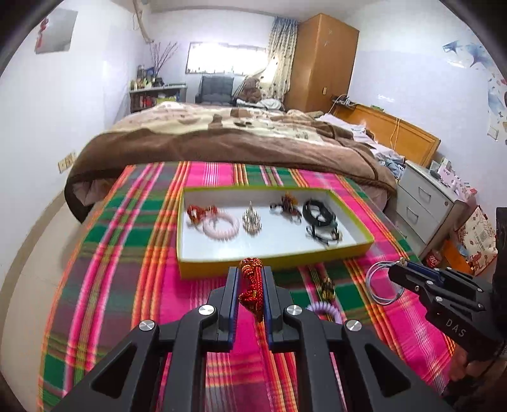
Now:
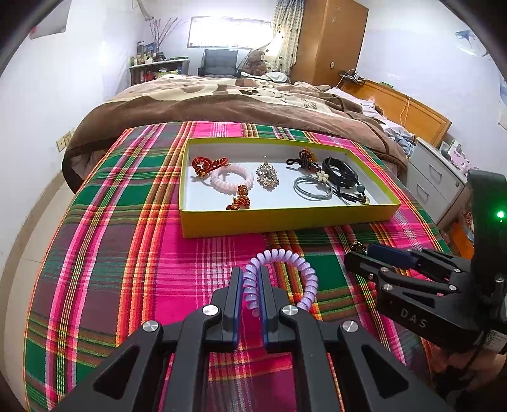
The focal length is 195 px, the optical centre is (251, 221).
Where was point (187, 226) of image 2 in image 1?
[183, 270]
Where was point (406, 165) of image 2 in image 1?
[395, 189]
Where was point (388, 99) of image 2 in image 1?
[378, 122]
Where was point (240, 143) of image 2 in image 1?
[229, 190]
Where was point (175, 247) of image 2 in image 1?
[174, 285]
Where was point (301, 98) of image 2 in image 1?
[293, 128]
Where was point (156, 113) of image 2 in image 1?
[154, 146]
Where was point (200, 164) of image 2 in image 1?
[194, 212]
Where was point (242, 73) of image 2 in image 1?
[238, 100]
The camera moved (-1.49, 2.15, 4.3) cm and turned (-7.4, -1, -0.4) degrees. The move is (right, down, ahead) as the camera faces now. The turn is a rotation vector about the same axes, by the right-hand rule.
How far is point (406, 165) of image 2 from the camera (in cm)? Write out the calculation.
In image 1: (395, 189)
Lens distortion: too large to triangulate
Estimated depth ≈ 81.8 cm
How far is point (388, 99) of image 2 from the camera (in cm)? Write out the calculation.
In image 1: (378, 122)
Lens distortion: too large to triangulate
Estimated depth ≈ 118.2 cm
